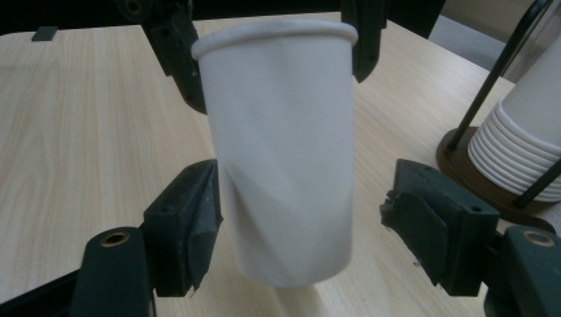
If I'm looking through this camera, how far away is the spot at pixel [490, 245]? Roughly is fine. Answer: Roughly 0.07 m.
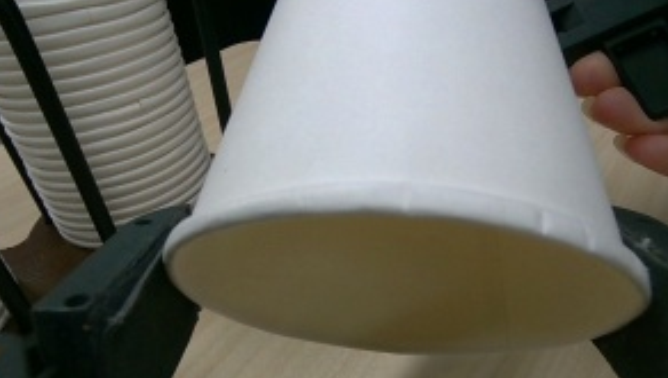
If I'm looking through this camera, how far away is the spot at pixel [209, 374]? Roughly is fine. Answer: Roughly 0.16 m.
